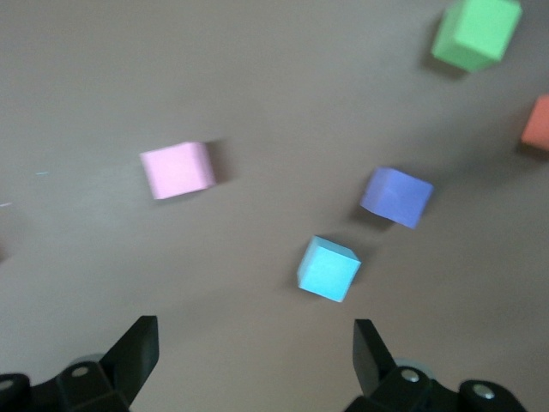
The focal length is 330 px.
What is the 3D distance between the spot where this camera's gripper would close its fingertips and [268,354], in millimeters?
389

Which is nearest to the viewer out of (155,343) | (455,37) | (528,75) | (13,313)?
(155,343)

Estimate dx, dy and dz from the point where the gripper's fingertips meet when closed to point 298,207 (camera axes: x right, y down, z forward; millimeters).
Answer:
(41, -66, 311)

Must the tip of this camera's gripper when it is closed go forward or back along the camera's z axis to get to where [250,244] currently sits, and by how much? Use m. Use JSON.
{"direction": "forward", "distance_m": 0.322}

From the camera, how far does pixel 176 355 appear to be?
520 millimetres

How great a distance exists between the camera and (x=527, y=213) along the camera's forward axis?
46.9cm

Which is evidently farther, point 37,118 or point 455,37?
point 37,118

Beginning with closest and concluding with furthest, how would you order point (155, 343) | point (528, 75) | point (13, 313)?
point (155, 343) < point (528, 75) < point (13, 313)

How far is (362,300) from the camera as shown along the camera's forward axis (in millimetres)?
498

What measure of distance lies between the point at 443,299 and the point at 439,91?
30.0 cm

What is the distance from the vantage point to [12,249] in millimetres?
495

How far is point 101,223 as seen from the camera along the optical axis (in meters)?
0.49

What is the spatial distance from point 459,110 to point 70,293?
0.63 meters

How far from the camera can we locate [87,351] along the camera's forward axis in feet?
1.71

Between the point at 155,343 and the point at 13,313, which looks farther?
the point at 13,313

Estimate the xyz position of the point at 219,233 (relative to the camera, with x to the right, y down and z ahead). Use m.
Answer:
(-0.084, 0.034, 0.485)

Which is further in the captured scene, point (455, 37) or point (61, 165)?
point (61, 165)

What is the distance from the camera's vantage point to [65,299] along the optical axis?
508mm

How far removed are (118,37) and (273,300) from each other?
426 millimetres

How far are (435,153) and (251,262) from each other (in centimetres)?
30.2

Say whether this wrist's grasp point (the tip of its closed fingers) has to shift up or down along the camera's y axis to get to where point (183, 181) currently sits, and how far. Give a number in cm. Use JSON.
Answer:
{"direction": "up", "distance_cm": 9.7}

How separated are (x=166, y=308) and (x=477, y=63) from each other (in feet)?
1.78

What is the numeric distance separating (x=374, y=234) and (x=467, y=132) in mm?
188

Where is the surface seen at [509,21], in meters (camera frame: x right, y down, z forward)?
(0.260, -0.211, 0.370)

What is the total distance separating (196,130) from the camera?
0.46 metres

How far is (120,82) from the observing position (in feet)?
1.48

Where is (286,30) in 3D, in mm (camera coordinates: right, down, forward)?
(13, -236, 435)
